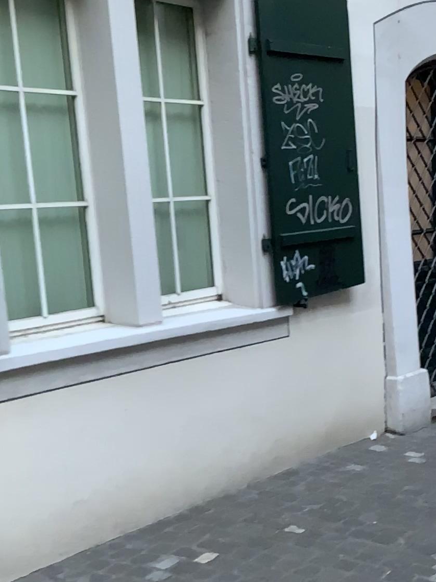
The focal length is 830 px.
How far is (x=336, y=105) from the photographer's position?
4.73m

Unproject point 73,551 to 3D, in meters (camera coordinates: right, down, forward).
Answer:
(-0.60, 1.09, 3.50)

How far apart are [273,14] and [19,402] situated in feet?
7.99

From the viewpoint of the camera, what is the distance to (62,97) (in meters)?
3.87

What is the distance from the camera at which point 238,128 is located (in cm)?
435

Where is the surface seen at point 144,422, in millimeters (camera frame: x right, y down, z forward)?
(-338, 604, 3847)

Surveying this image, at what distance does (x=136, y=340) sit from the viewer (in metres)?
3.81

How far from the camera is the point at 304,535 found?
3.57m

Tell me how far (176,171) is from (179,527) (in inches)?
71.9

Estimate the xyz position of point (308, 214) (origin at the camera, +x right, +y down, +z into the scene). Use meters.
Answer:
(0.50, -0.42, 4.62)

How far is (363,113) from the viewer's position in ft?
16.3

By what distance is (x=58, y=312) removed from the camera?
12.8 feet

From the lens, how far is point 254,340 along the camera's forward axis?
14.4ft

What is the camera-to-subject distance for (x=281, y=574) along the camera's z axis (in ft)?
10.4

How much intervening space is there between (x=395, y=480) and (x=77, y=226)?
206cm

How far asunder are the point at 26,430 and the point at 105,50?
1704 millimetres
